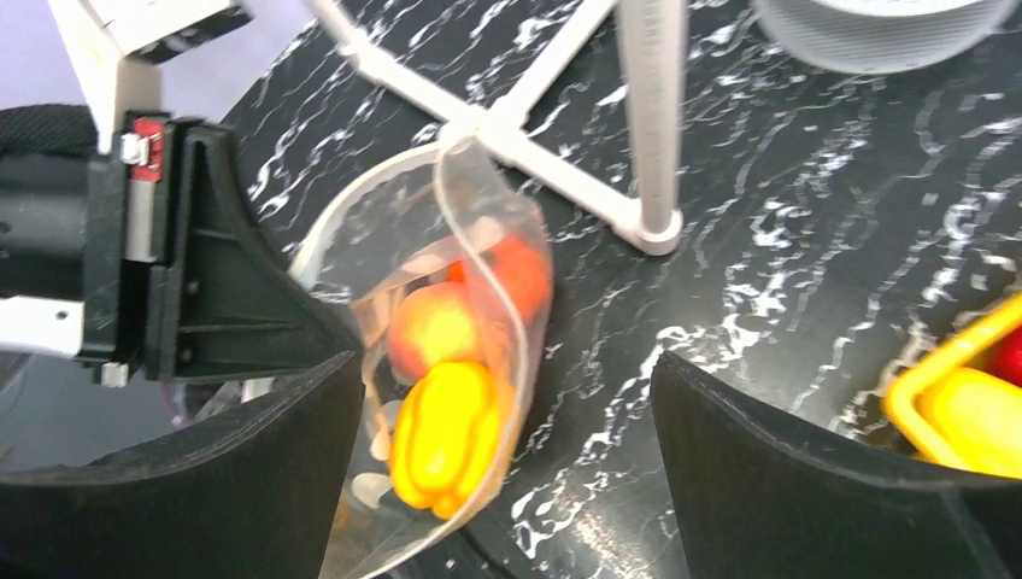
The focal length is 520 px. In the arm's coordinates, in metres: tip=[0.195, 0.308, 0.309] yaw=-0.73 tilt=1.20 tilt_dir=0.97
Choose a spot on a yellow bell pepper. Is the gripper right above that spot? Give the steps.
Yellow bell pepper: at (448, 416)
Going straight down, the gripper lands at: (616, 423)
Error right in the picture ≈ -0.079 m
Error up in the picture ≈ -0.003 m
Picture right, in the arm's axes = (cos(yaw), sin(yaw)) = (cos(-0.73), sin(-0.73)) = (0.745, -0.667)
Picture up, in the arm's axes = (-sin(yaw), cos(yaw)) = (0.667, 0.745)
Move = error right × picture right + error up × picture up = -0.079 × (0.745, -0.667) + (-0.003) × (0.667, 0.745) = (-0.061, 0.050) m
Goal = tip + move = (0.195, 0.308) + (-0.061, 0.050) = (0.134, 0.358) m
Distance to move = √((-0.061)² + 0.050²) = 0.079 m
Lined up (within 0.02 m)? 0.079 ≥ 0.02, so no
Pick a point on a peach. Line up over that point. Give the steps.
Peach: at (434, 337)
Going straight down, the gripper lands at: (616, 423)
Error right in the picture ≈ -0.096 m
Error up in the picture ≈ 0.048 m
Picture right, in the arm's axes = (cos(yaw), sin(yaw)) = (cos(-0.73), sin(-0.73)) = (0.745, -0.667)
Picture up, in the arm's axes = (-sin(yaw), cos(yaw)) = (0.667, 0.745)
Move = error right × picture right + error up × picture up = -0.096 × (0.745, -0.667) + 0.048 × (0.667, 0.745) = (-0.040, 0.100) m
Goal = tip + move = (0.195, 0.308) + (-0.040, 0.100) = (0.155, 0.408) m
Distance to move = √((-0.040)² + 0.100²) = 0.108 m
Lined up before the move (within 0.02 m)? 0.108 ≥ 0.02, so no
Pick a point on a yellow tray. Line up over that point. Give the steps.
Yellow tray: at (959, 355)
Going straight down, the gripper lands at: (616, 423)
Error right in the picture ≈ 0.213 m
Error up in the picture ≈ 0.029 m
Picture right, in the arm's axes = (cos(yaw), sin(yaw)) = (cos(-0.73), sin(-0.73)) = (0.745, -0.667)
Picture up, in the arm's axes = (-sin(yaw), cos(yaw)) = (0.667, 0.745)
Move = error right × picture right + error up × picture up = 0.213 × (0.745, -0.667) + 0.029 × (0.667, 0.745) = (0.178, -0.120) m
Goal = tip + move = (0.195, 0.308) + (0.178, -0.120) = (0.373, 0.188) m
Distance to move = √(0.178² + (-0.120)²) = 0.215 m
Lined up before the move (within 0.02 m)? 0.215 ≥ 0.02, so no
